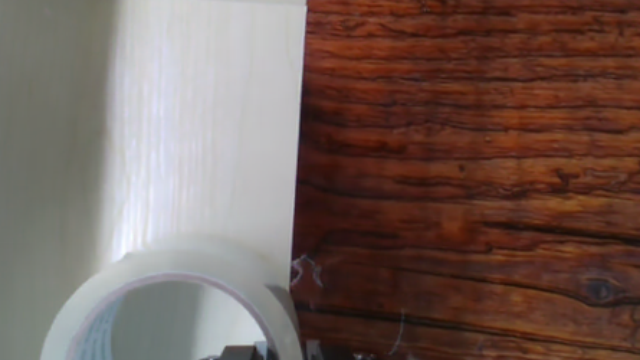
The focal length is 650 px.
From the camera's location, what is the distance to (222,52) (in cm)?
30.1

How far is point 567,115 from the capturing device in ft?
1.885

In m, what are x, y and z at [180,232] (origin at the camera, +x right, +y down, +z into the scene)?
(-0.065, 0.025, 0.302)

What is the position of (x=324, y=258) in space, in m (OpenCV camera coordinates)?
(0.004, 0.068, 0.566)

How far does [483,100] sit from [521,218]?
0.354 ft

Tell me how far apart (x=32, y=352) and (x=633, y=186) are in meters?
0.498

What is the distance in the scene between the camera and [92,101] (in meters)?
0.299

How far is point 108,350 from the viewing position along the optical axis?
0.295m

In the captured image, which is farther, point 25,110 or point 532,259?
point 532,259

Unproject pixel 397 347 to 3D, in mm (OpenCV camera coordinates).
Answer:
(67, 146, 570)

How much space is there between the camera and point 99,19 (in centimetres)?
29.7

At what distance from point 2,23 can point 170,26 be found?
7.7cm

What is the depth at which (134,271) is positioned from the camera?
0.786ft

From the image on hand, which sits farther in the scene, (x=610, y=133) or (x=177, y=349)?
(x=610, y=133)

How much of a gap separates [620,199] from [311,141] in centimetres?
27.4

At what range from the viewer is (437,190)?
1.872ft

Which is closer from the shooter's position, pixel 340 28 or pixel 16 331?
pixel 16 331

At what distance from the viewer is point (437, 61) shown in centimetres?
56.9

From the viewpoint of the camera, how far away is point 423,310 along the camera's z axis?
0.571 meters

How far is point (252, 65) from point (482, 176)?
1.066ft

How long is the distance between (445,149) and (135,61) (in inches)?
13.18
